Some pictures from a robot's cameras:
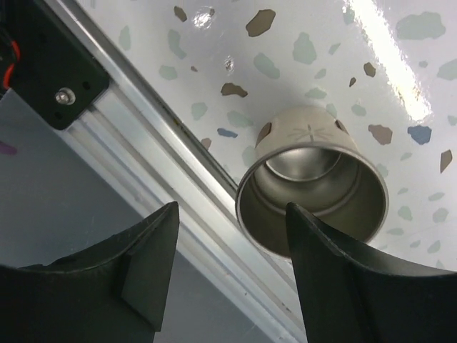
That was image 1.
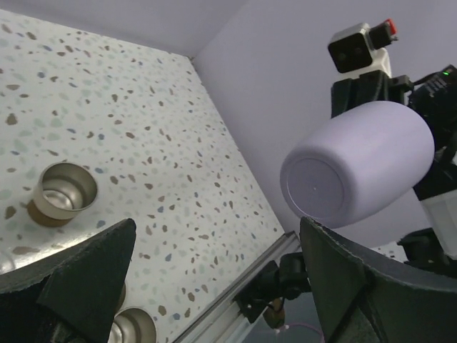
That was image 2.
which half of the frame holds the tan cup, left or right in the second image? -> Left.
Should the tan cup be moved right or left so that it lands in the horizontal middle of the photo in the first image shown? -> Left.
